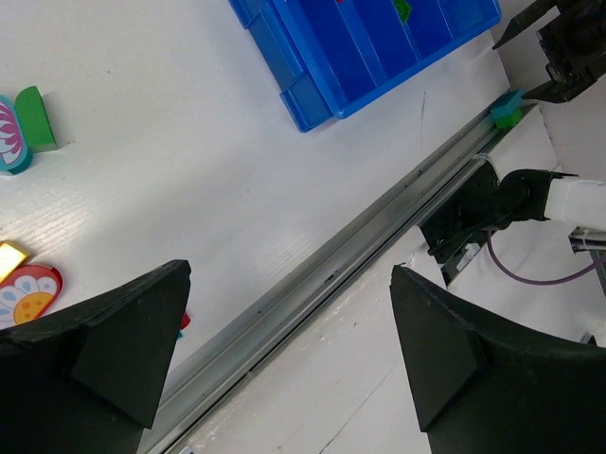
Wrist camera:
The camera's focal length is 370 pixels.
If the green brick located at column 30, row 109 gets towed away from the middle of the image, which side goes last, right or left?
Right
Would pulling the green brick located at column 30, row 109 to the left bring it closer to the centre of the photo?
No
